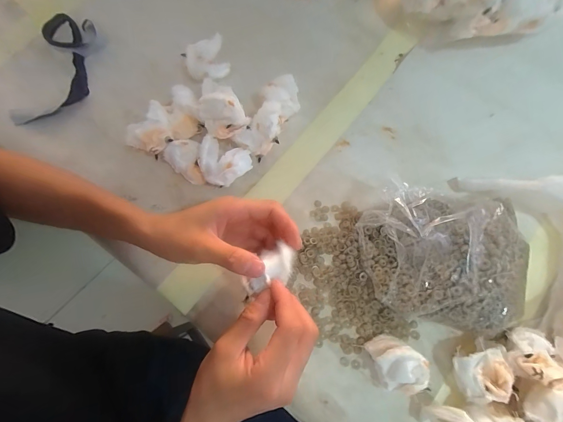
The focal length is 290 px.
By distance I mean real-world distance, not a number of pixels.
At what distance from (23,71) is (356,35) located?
19.34 inches

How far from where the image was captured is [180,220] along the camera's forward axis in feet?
0.92

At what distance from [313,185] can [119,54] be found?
1.156 ft

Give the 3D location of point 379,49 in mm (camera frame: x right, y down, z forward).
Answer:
(150, -246, 446)

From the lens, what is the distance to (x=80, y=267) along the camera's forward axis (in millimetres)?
1007

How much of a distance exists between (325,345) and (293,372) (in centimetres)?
10.1

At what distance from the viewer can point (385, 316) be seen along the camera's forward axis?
0.33m

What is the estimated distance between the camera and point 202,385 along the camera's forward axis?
244 mm

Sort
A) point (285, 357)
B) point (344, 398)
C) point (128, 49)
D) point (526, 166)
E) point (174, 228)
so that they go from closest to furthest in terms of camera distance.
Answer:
point (285, 357) < point (174, 228) < point (344, 398) < point (526, 166) < point (128, 49)

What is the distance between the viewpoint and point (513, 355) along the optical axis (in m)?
0.29

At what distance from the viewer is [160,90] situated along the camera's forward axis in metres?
0.42

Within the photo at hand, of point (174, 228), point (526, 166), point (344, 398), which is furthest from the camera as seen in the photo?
point (526, 166)

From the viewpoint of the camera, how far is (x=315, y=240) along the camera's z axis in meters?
0.35

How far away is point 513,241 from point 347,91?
28.1 cm

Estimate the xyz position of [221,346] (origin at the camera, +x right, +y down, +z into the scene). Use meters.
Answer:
(-0.052, 0.116, 0.249)

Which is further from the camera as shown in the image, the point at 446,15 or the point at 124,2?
the point at 124,2

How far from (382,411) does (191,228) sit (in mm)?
280

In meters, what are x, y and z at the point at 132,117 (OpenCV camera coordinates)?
(-0.206, -0.129, 0.404)

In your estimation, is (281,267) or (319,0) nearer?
(281,267)

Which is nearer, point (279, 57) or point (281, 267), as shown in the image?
point (281, 267)

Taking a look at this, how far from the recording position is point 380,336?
1.048ft

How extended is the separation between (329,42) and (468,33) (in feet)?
0.62

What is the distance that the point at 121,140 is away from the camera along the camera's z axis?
0.38 m
